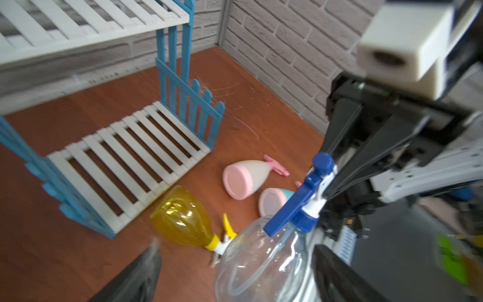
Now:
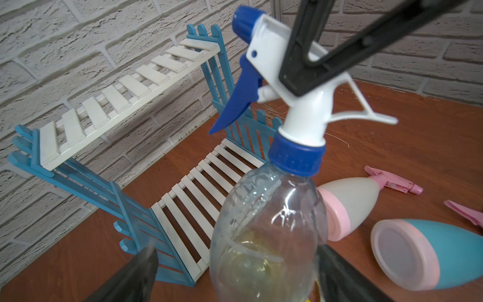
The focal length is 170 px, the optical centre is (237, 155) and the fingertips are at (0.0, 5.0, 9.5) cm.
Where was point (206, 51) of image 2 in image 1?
[177, 17]
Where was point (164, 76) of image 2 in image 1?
[130, 20]
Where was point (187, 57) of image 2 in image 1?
[157, 12]
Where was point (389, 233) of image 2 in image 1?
[270, 195]
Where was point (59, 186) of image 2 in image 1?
out of view
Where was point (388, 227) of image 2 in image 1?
[270, 192]
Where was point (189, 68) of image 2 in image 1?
[157, 25]
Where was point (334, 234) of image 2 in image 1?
[241, 195]
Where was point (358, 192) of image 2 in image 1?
[259, 170]
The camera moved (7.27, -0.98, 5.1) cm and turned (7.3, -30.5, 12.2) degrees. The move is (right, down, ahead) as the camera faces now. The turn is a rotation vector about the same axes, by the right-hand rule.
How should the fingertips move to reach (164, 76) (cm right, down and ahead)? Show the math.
Match in image 1: (130, 20)
Lens distortion: small
Without the rotation = (130, 20) rotated by (-7.3, 30.5, -12.2) degrees = (218, 82)
Shift in x = 218 - 164 = 54 px
Pixels from centre = 218 - 237 = -19 px
Depth = (focal length * move right - pixels from centre * move ahead) / shift = (170 * 7.27 - (-19) * 5.1) / 54 = (1235.9 - (-96.9)) / 54 = 1332.8 / 54 = 24.7 cm
Right of the camera ≈ -10.7 cm
Down from the camera ≈ -10.9 cm
From the fingertips = (right, down, depth) - fingertips = (-10.7, -10.9, 24.7) - (0.0, 5.0, 9.5) = (-10.7, -15.9, 15.2) cm
Is that point where the fingertips would close? no
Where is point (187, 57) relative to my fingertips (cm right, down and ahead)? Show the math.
Match in image 1: (157, 12)
Lens distortion: small
Without the rotation = (157, 12) rotated by (-7.3, 30.5, -12.2) degrees = (234, 67)
Shift in x = 234 - 187 = 47 px
Pixels from centre = 234 - 237 = -3 px
Depth = (focal length * move right - pixels from centre * move ahead) / shift = (170 * 7.27 - (-3) * 5.1) / 47 = (1235.9 - (-15.3)) / 47 = 1251.2 / 47 = 26.6 cm
Right of the camera ≈ -7.9 cm
Down from the camera ≈ -14.5 cm
From the fingertips = (right, down, depth) - fingertips = (-7.9, -14.5, 26.6) - (0.0, 5.0, 9.5) = (-7.9, -19.5, 17.1) cm
Is that point where the fingertips would close? no
